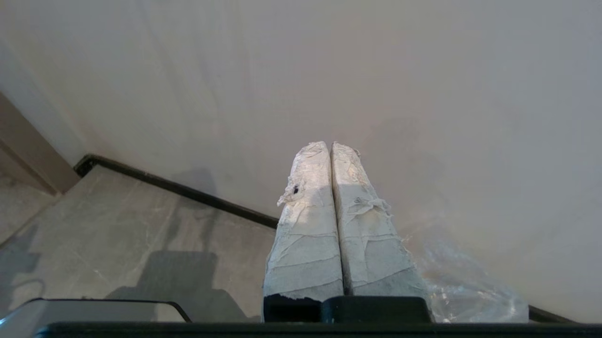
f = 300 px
Question: Is pixel (566, 66) nearer to the camera than pixel (217, 58), or the other way round?
Answer: It looks like pixel (566, 66) is nearer.

Question: From where this photo was taken, how far away is pixel (532, 290) (centimeters)?
Answer: I'd estimate 66.5 centimeters.

Question: From the camera's point of view, how much farther is pixel (77, 167) than pixel (529, 220) (centimeters)?
Answer: Pixel (77, 167) sits 45.2 centimeters further back.

Question: Camera-to-pixel (152, 153) range (centimeters)?
Answer: I'd say 84.5 centimeters.

